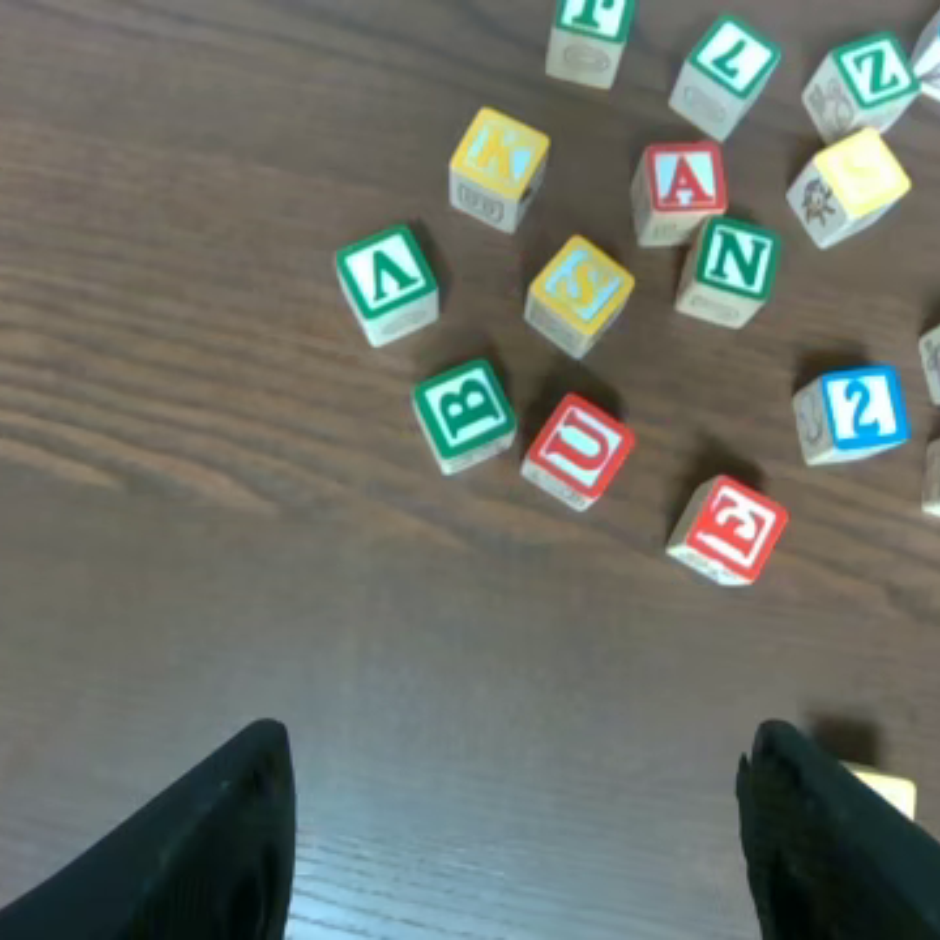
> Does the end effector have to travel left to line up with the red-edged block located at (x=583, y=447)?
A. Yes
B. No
B
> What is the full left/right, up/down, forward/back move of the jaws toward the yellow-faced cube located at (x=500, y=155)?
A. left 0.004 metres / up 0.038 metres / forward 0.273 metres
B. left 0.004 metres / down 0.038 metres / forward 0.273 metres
A
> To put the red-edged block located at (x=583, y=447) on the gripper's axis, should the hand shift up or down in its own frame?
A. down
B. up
A
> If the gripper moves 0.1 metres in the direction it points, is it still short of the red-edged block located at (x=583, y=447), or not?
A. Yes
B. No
A
